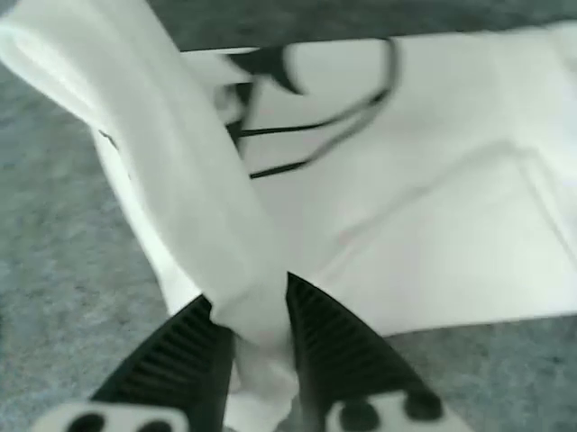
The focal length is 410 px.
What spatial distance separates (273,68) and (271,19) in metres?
0.03

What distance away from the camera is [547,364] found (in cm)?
22.9

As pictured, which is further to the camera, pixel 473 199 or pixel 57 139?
pixel 473 199

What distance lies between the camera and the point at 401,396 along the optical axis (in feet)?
0.31

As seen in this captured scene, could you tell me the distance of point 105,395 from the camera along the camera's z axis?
96 mm

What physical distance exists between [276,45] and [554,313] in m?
0.20

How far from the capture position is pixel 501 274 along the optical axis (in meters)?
0.21

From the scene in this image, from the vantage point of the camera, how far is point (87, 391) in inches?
8.91

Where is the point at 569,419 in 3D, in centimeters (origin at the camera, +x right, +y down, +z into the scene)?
(17.2, 12.4, 24.5)

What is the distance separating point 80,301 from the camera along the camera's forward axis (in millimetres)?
205

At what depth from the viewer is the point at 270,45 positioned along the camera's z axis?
165 mm

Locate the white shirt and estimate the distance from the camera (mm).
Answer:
(432, 226), 225 mm

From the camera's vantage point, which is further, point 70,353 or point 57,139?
point 70,353

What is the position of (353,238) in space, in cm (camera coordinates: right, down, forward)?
(3.7, 1.2, 22.6)

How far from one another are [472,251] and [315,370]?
0.14m

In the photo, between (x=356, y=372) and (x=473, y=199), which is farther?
(x=473, y=199)

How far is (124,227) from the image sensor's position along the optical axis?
191 mm

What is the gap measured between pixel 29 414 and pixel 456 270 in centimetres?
25.2
